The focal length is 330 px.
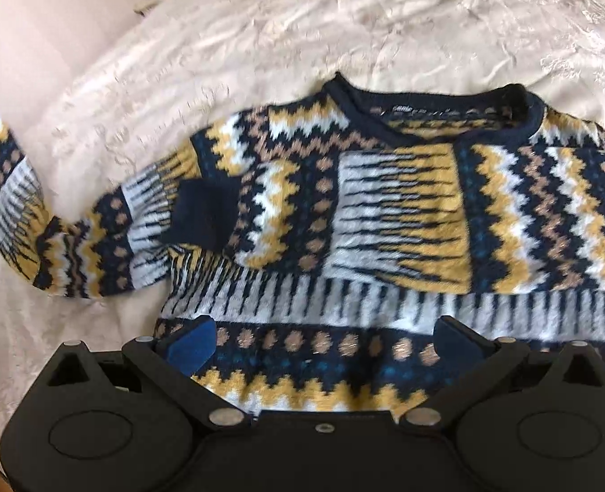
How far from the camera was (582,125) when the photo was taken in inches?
7.57

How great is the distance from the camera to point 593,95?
0.677ft

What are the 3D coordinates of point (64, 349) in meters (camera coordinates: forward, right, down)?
(0.074, -0.069, 0.030)

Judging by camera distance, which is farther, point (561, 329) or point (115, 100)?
point (115, 100)

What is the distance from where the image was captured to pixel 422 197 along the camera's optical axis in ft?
0.684

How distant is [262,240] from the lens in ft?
0.748

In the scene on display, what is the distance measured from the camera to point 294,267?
21.0 centimetres

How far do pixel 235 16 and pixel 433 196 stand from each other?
498mm

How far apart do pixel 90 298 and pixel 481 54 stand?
0.458 metres

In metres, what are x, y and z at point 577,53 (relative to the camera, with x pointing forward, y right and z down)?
(0.237, 0.319, -0.230)

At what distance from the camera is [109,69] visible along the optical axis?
20.01 inches

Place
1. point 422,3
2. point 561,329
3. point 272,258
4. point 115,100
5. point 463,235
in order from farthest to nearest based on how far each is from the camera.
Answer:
point 115,100 > point 422,3 > point 272,258 > point 463,235 > point 561,329

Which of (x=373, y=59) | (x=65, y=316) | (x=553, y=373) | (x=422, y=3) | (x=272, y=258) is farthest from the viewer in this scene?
(x=422, y=3)

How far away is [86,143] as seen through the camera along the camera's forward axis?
15.26 inches

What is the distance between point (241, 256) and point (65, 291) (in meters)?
0.200

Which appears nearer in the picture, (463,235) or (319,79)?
(463,235)

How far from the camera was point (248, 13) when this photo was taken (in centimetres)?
46.6

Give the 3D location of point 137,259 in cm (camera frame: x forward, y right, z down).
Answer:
(25.4, -13.8, 1.1)

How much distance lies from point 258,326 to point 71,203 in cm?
30.1

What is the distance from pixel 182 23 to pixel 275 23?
26.7cm

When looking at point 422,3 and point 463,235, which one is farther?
point 422,3

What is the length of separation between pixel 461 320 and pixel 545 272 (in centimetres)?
6.1

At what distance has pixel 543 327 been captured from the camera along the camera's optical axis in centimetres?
14.6
